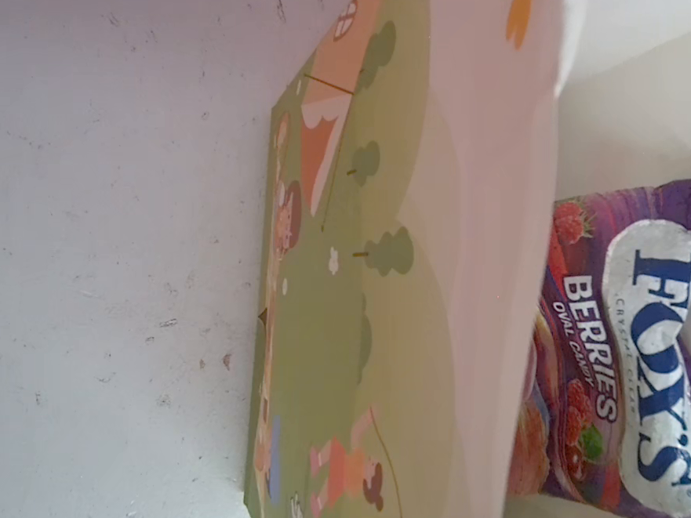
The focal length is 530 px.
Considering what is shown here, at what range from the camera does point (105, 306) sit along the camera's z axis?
0.311 meters

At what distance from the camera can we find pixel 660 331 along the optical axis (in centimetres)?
16.3

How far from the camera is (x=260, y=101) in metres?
0.334

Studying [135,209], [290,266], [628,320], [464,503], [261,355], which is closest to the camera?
[464,503]

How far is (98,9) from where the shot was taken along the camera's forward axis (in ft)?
1.047

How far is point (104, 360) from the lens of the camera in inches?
12.18

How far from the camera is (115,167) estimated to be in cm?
31.6

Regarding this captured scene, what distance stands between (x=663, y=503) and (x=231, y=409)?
9.16 inches

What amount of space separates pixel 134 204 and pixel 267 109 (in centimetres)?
8.7

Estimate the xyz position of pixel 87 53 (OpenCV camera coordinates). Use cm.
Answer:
(-12.6, -9.8, 31.7)

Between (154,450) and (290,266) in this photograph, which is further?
(154,450)

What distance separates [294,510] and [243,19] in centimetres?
25.7

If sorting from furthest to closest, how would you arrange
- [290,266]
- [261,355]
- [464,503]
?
[261,355]
[290,266]
[464,503]

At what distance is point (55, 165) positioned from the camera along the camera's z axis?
311 millimetres

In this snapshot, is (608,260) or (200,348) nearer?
(608,260)

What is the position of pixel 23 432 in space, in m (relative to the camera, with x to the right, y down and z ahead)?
(-0.149, 0.079, 0.301)

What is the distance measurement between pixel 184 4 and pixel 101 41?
46 mm

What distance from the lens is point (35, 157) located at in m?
0.309

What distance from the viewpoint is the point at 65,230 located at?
0.310m

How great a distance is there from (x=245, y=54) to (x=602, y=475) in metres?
0.285

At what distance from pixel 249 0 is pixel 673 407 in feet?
1.005

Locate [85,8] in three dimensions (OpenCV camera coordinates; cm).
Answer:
(-12.7, -12.0, 31.8)
